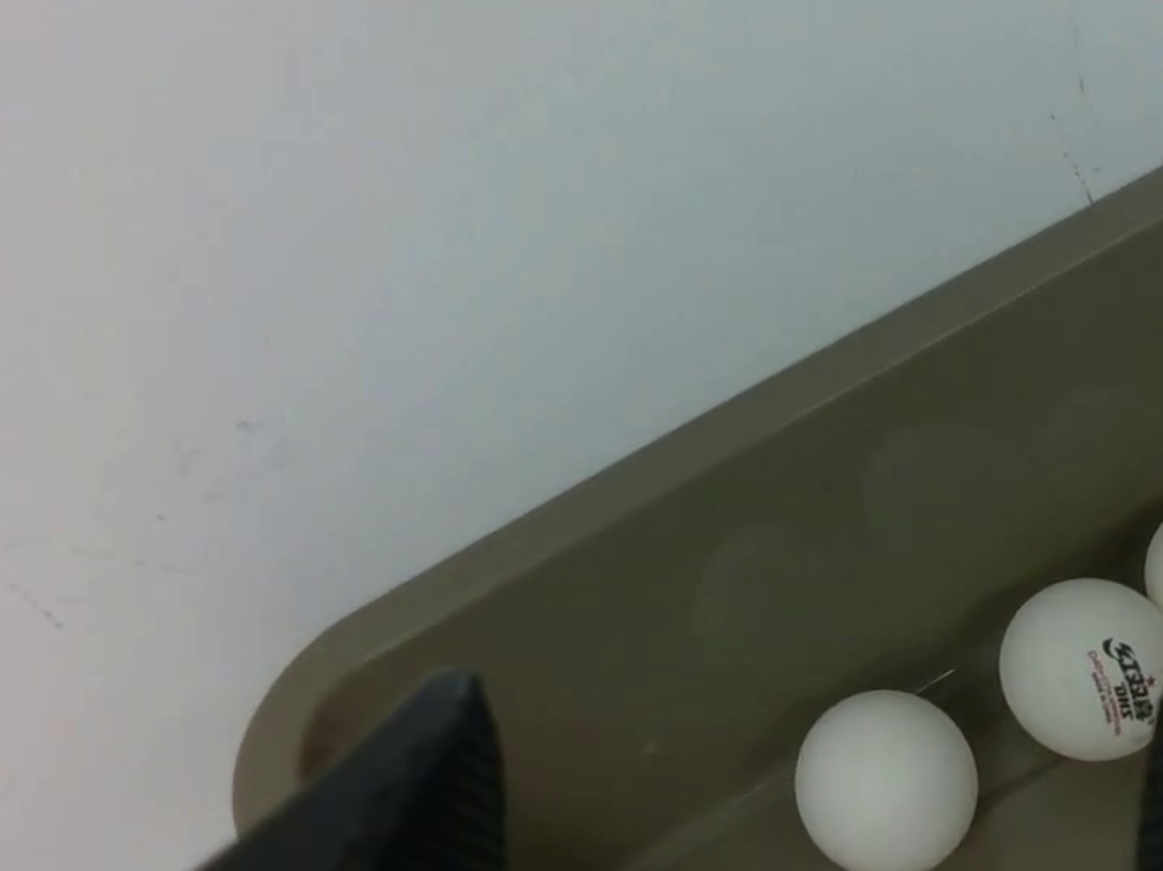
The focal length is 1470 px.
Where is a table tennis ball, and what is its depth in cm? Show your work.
Location: (886, 765)
Opposite edges: (797, 770), (975, 800)
Span in the image = √((975 - 797)² + (800 - 770)²) = 181 px
Real span ≈ 3.8 cm
Distance from the camera = focal length × real span / span in the image = 1470 × 3.8 / 181 = 30.9 cm
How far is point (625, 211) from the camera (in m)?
0.26
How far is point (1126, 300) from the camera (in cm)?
31.0
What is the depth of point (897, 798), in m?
0.30
